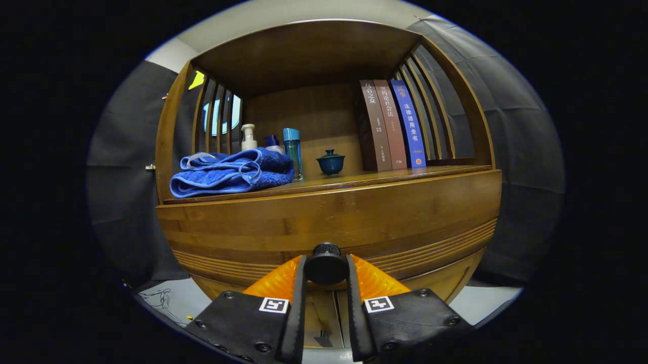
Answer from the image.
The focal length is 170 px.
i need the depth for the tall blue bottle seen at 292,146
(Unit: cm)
~37.5 cm

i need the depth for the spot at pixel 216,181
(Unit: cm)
~17.0 cm

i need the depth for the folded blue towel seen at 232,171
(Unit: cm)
~18.1 cm

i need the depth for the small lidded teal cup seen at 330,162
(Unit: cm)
~39.8 cm

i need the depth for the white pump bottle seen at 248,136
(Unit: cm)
~38.0 cm

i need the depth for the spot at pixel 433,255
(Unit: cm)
~16.1 cm

